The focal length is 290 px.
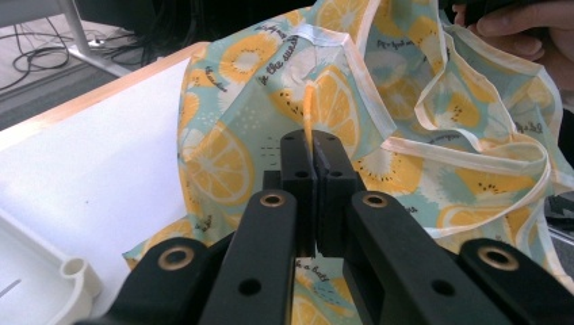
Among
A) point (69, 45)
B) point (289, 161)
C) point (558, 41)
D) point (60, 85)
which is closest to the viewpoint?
point (289, 161)

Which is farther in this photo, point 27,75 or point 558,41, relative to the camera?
point 27,75

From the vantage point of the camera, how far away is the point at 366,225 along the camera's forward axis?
0.221ft

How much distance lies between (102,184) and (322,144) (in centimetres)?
28.5

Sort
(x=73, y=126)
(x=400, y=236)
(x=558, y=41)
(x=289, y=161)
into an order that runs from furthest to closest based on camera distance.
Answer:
(x=73, y=126), (x=558, y=41), (x=289, y=161), (x=400, y=236)

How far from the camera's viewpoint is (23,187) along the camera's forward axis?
0.944 feet

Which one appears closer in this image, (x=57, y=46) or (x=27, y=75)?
(x=27, y=75)

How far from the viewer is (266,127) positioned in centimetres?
14.0

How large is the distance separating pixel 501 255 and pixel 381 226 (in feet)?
0.080

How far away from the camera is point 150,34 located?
61.58 inches

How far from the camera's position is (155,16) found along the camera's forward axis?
1.493m

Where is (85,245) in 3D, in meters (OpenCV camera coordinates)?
(-0.175, 0.074, 0.255)

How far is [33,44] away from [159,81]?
72.21 inches

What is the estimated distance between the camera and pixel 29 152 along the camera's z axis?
320 mm

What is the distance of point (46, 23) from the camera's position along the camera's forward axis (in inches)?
70.83

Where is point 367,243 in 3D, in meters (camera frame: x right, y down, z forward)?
(0.019, 0.018, 0.066)

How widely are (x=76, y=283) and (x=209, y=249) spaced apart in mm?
191

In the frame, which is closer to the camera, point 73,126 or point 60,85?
point 73,126

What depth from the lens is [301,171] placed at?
0.292 ft

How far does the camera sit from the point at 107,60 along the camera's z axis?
1589mm

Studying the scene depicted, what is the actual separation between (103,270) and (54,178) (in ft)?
0.420

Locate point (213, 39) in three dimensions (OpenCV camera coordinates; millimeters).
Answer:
(-357, -603, 1443)

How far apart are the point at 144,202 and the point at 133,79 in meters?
0.269
